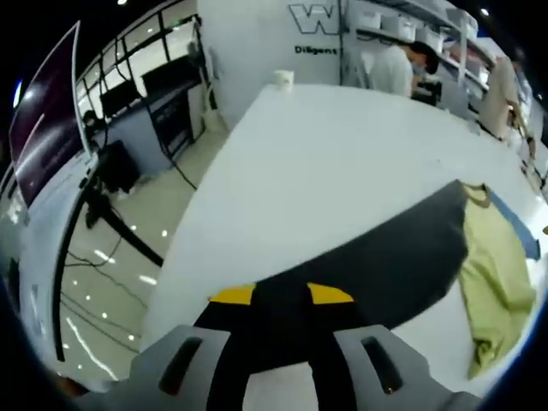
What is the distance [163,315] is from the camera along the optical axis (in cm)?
10.8

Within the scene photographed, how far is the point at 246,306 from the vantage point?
84 millimetres

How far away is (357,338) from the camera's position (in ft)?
0.175

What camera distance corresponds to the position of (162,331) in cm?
9.8

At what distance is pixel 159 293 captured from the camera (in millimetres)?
119

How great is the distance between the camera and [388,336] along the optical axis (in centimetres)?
5.1

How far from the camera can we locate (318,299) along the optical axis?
0.292 ft

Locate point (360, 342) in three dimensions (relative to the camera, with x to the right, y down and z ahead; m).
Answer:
(0.032, 0.053, 0.051)

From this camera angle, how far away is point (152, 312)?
10.8 cm

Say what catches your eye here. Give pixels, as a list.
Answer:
- dark template [377,257]
- white cup [283,79]
- yellow-green garment [494,278]

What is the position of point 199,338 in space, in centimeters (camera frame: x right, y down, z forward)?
(-3.1, 5.3, 5.3)
